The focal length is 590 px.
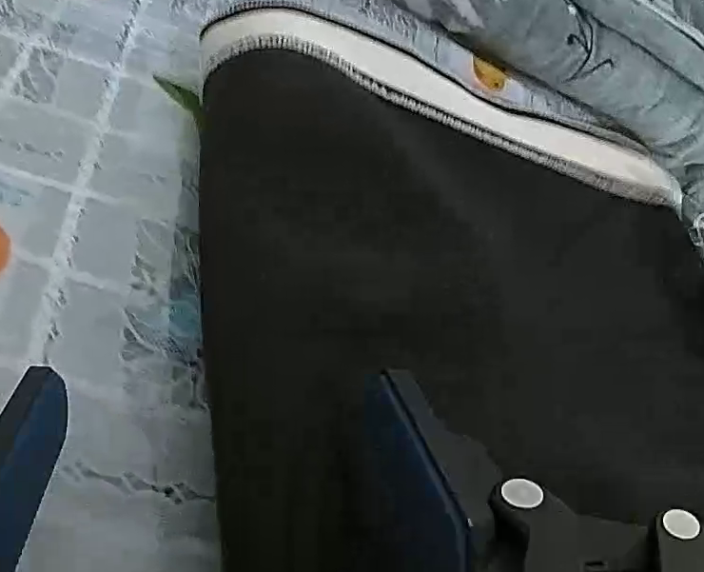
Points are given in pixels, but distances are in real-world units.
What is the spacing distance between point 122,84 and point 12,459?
0.20 metres

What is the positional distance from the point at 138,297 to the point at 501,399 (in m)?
0.12

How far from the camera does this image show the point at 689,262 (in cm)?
31.0

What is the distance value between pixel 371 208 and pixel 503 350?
2.68 inches

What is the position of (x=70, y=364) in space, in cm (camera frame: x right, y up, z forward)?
(-7.5, -2.2, 14.4)

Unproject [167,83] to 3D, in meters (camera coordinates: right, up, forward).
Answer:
(-0.083, 0.094, 0.249)

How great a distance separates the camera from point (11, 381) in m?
0.13

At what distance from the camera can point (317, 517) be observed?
0.13m

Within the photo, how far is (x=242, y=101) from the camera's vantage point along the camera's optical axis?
0.21 metres

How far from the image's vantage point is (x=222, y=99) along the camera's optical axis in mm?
213

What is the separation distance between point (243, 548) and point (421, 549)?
0.05 m

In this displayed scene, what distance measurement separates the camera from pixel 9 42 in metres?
0.21

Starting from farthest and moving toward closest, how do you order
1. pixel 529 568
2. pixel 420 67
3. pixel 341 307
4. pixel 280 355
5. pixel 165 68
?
pixel 420 67 → pixel 165 68 → pixel 341 307 → pixel 280 355 → pixel 529 568

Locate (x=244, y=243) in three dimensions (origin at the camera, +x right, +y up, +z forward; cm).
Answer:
(-3.2, 1.3, 17.3)

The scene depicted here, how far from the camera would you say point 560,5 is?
0.47 meters

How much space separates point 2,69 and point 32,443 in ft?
0.59

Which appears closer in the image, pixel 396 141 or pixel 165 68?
pixel 396 141

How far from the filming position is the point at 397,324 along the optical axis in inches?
7.03

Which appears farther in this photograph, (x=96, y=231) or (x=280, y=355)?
(x=96, y=231)

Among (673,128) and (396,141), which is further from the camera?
(673,128)

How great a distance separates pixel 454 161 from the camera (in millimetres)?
258

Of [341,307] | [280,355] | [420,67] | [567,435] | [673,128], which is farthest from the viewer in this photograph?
[673,128]

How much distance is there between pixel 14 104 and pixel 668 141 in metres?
0.66
